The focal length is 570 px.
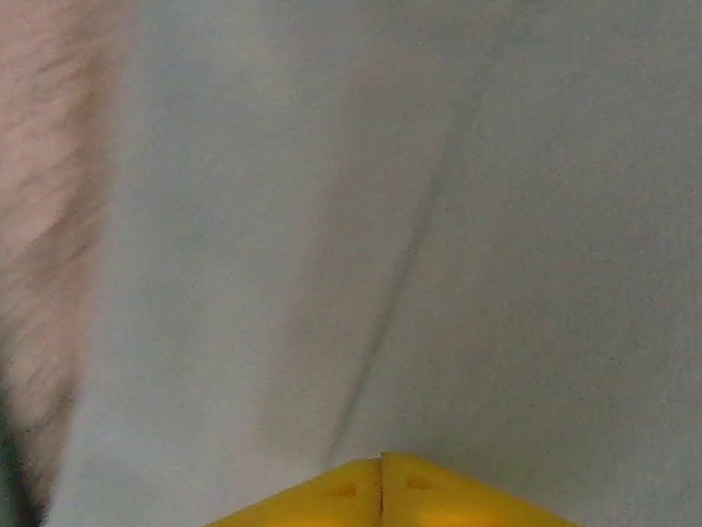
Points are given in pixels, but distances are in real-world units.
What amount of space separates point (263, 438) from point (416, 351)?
3.7 centimetres

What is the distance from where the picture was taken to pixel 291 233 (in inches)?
3.64

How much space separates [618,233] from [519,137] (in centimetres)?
1.9

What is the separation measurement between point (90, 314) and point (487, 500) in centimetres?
8.3

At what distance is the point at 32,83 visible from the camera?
0.101 metres

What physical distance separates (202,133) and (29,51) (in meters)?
0.036

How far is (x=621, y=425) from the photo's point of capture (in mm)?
83

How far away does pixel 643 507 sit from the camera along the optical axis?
0.281 feet

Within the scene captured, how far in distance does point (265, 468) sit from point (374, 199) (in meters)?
0.059

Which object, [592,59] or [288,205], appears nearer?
[592,59]

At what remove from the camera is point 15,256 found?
4.54 inches

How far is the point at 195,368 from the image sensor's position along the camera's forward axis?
0.108m

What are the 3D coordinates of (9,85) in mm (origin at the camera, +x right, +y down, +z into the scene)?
(-61, -32, 103)

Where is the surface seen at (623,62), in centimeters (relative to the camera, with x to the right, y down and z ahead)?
(3.4, -2.5, 7.0)

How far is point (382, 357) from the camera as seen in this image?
0.094 m

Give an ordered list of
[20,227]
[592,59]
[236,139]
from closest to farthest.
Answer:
[592,59] → [236,139] → [20,227]

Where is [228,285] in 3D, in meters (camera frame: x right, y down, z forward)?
(-0.021, 0.004, 0.100)

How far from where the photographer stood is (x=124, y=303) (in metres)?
0.109

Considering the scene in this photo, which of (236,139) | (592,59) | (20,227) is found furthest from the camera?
(20,227)

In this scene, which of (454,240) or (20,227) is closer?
(454,240)

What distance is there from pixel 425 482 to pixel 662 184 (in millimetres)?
52

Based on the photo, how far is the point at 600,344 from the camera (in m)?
0.081
